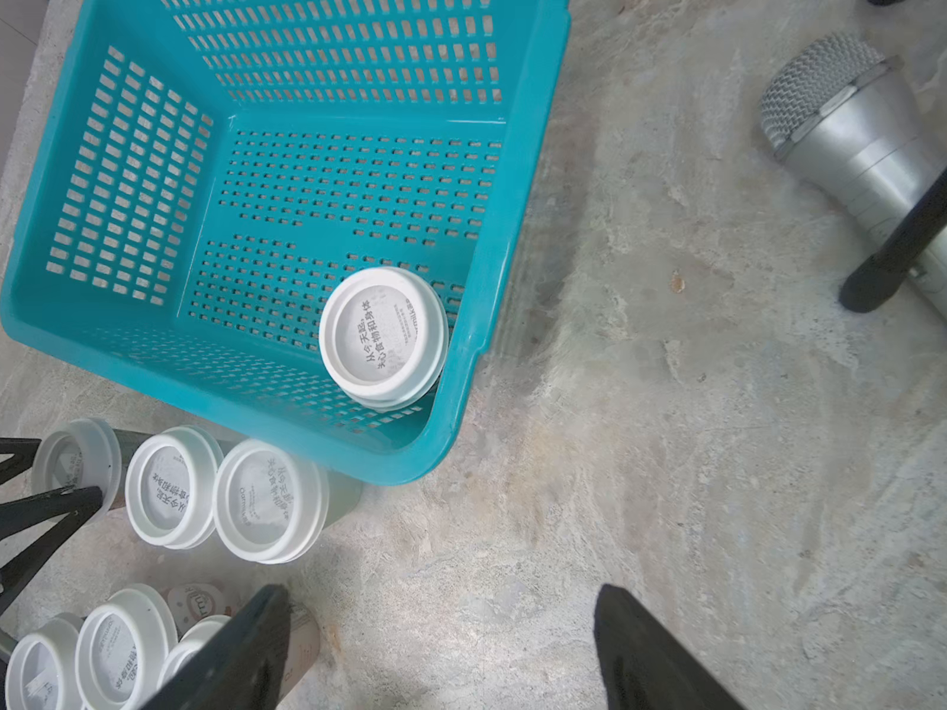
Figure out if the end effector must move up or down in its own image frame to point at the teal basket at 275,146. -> up
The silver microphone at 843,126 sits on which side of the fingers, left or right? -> right
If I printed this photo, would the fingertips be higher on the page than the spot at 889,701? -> yes
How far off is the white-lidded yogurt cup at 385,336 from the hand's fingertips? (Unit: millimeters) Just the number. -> 145
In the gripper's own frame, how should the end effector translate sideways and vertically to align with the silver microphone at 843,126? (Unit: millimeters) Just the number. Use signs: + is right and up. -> (185, 101)
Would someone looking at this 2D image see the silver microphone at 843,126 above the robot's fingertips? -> yes
